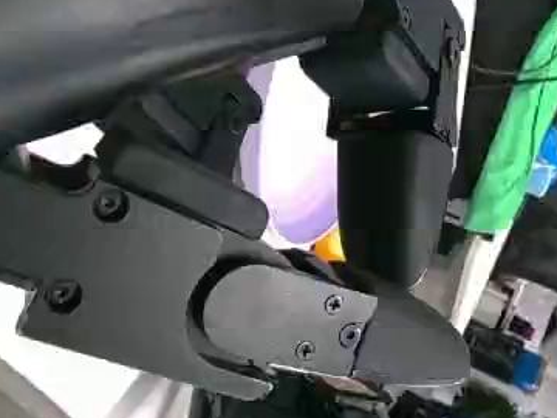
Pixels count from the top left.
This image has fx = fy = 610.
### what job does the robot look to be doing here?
Not clear from this frame, but the hand is over a white and purple surface with something orange near the fingers.

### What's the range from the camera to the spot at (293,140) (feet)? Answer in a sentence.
The depth is 1.2 feet.

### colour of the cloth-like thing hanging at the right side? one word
green

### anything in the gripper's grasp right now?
can't tell, fingers block the view

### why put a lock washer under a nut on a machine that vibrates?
It helps keep the nut from working loose.

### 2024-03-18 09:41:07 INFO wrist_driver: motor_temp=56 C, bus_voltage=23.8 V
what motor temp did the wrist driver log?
56 C

